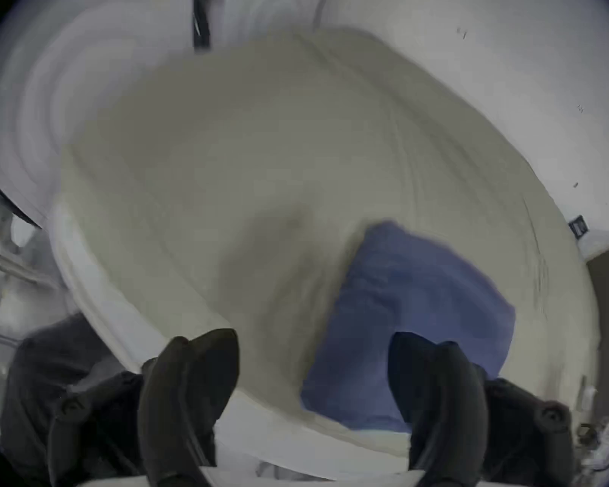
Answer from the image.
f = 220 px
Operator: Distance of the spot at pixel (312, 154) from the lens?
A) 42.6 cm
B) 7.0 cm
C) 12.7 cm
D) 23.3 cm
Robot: D
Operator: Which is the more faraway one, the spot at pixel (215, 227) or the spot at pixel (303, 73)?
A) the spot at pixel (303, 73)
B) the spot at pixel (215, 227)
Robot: A
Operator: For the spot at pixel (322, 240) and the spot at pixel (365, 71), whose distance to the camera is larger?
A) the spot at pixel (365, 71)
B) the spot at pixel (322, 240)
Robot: A
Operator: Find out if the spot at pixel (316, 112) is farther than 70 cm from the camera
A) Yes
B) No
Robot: B
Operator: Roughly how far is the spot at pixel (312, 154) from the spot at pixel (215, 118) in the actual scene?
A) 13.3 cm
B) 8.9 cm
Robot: A
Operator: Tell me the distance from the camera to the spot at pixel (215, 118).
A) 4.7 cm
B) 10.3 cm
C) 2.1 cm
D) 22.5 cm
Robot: D
